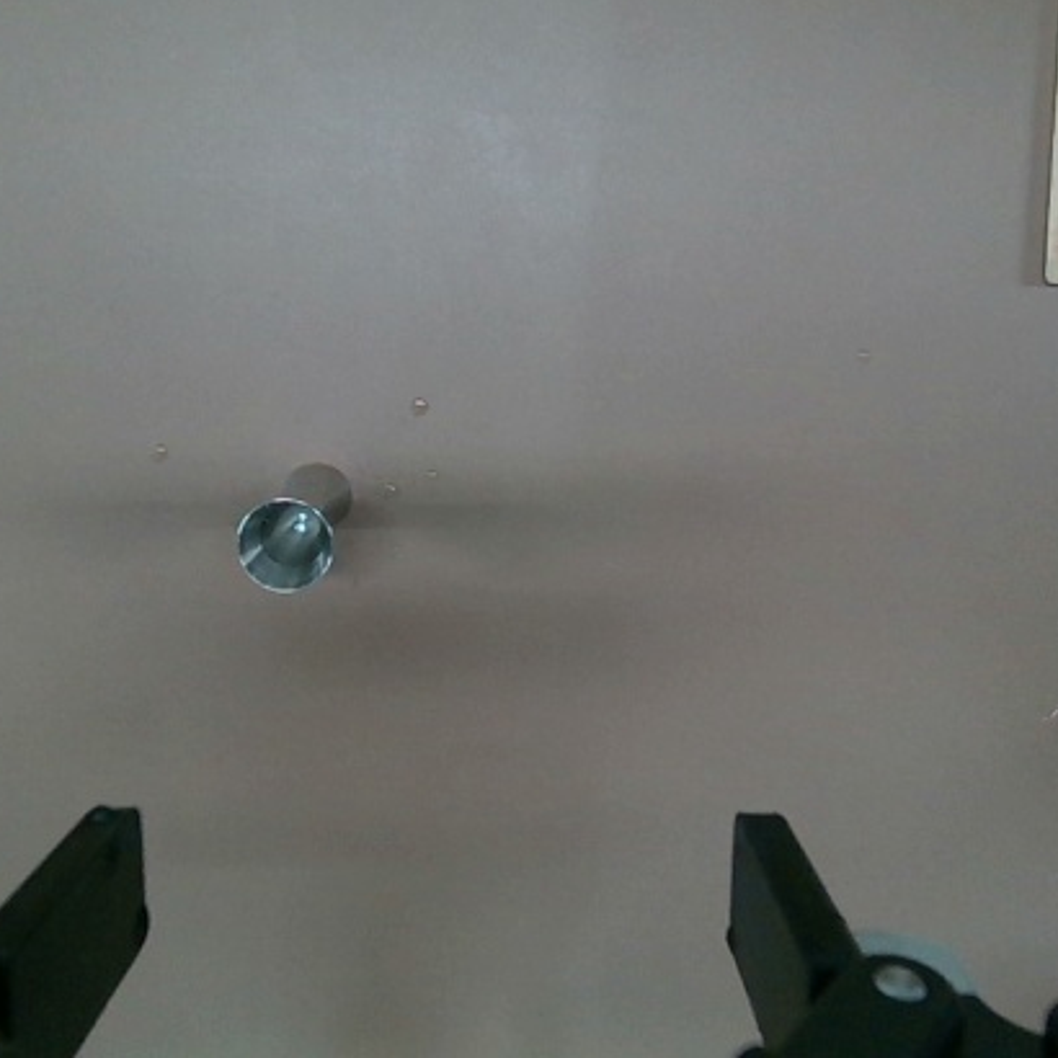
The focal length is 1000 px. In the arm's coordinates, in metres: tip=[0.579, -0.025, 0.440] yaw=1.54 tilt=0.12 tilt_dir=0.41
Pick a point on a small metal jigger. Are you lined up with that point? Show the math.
Small metal jigger: at (285, 540)
Spot straight below the gripper: (450, 411)
Error right in the image ≈ -0.086 m
Error up in the image ≈ -0.051 m
Image right, in the arm's axes = (cos(yaw), sin(yaw)) = (cos(1.54), sin(1.54)) = (0.031, 1.000)
Image up, in the arm's axes = (-sin(yaw), cos(yaw)) = (-1.000, 0.031)
Move = error right · image right + error up · image up = -0.086 · (0.031, 1.000) + (-0.051) · (-1.000, 0.031) = (0.048, -0.088) m
New position = tip + move = (0.579, -0.025) + (0.048, -0.088) = (0.627, -0.113) m
Distance to move = √(0.048² + (-0.088)²) = 0.100 m
Lined up (within 0.02 m)? 0.100 ≥ 0.02, so no
